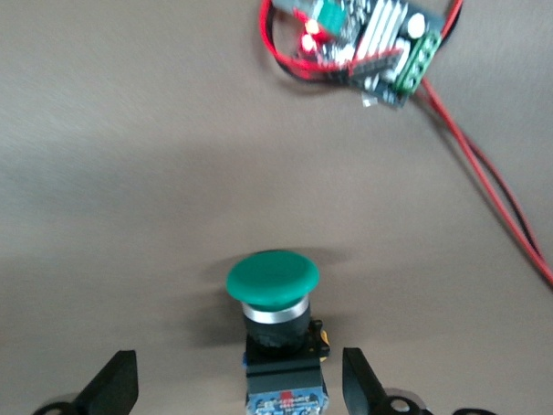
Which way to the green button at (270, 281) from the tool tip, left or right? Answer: Right, that's it.
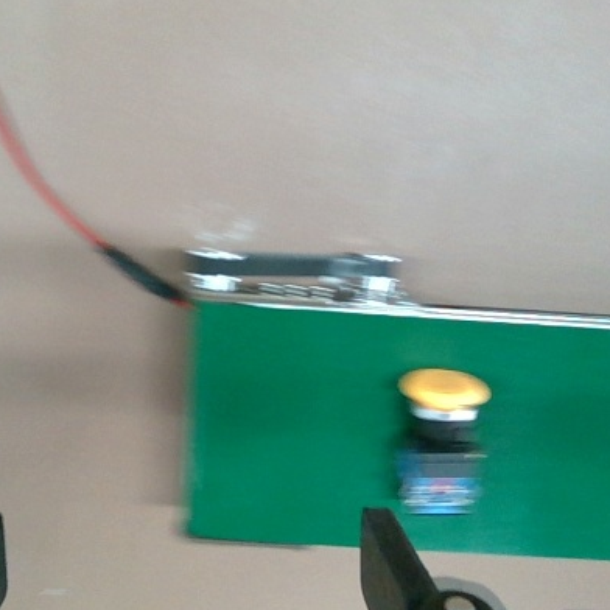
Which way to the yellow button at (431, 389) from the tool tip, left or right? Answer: Right, that's it.
